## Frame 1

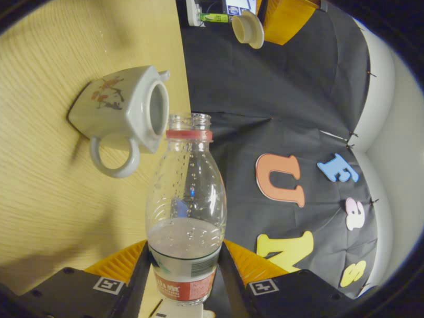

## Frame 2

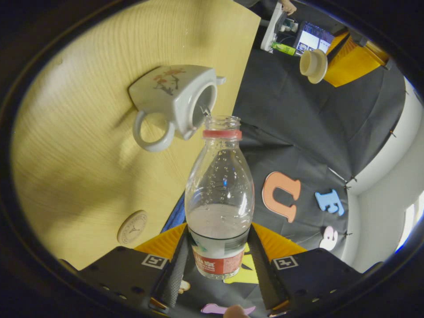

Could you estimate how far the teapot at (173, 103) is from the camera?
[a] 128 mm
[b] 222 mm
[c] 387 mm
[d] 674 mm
a
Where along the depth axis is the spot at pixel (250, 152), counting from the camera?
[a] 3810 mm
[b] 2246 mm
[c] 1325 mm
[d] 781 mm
d
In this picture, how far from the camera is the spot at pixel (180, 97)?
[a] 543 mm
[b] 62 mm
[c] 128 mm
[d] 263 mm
c
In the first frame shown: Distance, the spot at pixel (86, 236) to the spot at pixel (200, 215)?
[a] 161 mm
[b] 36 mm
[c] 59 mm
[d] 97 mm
a
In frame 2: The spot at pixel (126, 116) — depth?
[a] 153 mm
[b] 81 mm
a
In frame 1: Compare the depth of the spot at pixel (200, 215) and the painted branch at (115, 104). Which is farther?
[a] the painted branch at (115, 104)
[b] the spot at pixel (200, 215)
a
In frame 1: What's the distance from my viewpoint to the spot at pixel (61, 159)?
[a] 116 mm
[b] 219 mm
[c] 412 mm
a
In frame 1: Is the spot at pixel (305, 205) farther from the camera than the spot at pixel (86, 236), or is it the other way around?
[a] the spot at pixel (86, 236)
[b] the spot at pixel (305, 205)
b
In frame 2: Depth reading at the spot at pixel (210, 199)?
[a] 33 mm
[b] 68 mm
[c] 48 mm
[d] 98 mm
d
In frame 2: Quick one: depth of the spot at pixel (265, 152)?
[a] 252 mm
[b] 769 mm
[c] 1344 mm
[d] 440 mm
b
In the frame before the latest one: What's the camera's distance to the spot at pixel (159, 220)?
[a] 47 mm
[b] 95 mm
b
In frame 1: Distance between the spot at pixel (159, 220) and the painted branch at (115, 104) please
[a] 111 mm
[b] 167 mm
a
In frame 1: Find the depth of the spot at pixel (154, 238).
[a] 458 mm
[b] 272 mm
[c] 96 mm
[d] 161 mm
c
